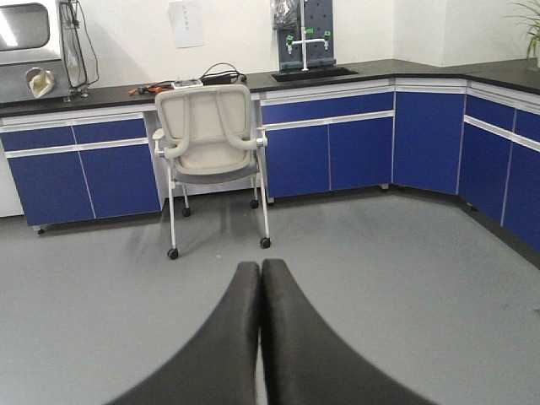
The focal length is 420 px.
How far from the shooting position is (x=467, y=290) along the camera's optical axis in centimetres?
167.1

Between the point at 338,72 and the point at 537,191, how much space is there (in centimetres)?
137.3

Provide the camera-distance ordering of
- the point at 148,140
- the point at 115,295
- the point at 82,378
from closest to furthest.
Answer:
the point at 82,378 → the point at 115,295 → the point at 148,140

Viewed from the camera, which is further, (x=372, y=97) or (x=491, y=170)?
(x=372, y=97)

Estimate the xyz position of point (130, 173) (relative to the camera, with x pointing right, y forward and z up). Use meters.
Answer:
(-0.747, 2.381, 0.054)

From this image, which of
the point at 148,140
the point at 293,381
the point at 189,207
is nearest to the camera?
the point at 293,381

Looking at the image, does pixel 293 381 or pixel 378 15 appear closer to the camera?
pixel 293 381

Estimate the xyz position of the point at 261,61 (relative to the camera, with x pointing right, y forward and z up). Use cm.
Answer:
(0.1, 293.6, 85.9)

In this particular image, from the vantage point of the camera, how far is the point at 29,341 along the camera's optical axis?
1.61 metres

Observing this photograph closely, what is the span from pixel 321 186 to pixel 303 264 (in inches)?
28.38

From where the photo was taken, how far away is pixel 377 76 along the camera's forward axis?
2342 millimetres

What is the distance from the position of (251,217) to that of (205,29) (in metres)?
1.32

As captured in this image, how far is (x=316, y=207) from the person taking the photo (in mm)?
2540

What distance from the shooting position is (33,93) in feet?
7.43

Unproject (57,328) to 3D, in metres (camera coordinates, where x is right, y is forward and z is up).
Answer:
(-0.810, 1.666, -0.583)

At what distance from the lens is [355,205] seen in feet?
8.22

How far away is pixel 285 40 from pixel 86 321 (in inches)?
83.47

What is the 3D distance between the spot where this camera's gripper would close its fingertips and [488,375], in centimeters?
147.2

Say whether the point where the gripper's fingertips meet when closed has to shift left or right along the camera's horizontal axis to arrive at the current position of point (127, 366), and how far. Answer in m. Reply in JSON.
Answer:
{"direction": "left", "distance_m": 0.461}

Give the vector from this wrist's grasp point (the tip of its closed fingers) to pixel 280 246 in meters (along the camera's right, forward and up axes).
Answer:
(0.100, 2.002, -0.298)

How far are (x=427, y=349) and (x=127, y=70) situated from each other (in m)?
2.44

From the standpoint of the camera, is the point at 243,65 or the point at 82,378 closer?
the point at 82,378

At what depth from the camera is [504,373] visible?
1.29m

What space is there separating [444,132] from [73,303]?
2.04m

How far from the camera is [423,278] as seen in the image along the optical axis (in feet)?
5.82

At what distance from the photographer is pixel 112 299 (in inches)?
71.75

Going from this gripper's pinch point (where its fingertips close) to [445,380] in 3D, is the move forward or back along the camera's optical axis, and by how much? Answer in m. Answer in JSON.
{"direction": "forward", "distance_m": 1.166}
